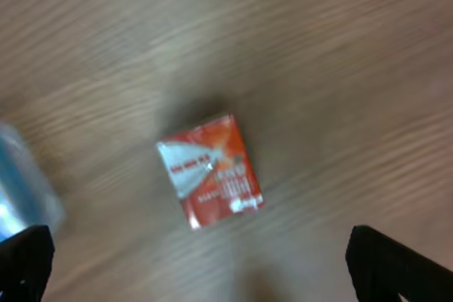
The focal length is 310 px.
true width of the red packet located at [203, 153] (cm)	6.8
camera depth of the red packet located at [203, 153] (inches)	10.5
